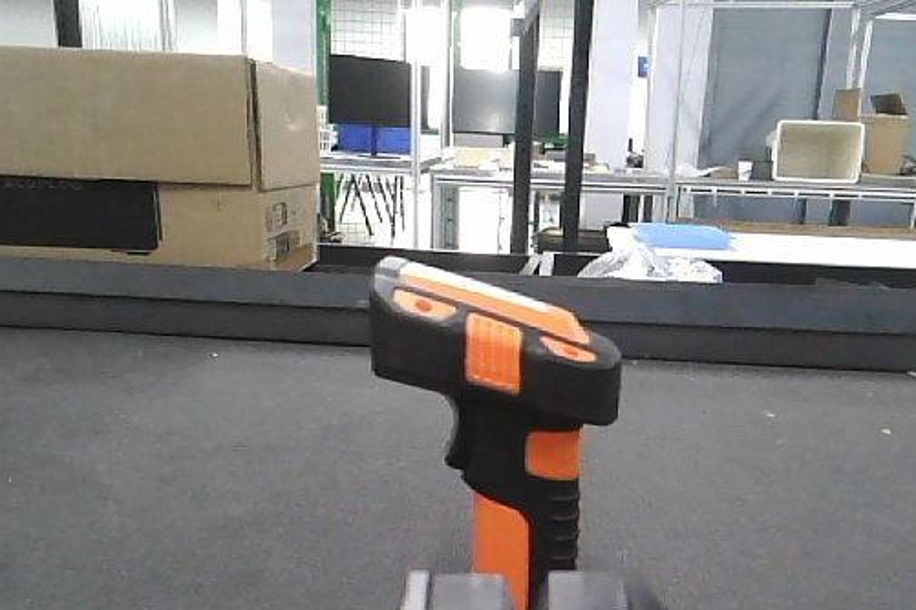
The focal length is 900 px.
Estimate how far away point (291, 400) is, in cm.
78.9
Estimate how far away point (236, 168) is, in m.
0.971
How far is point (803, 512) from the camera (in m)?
0.595
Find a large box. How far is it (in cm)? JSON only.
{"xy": [83, 154], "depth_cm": 96.5}
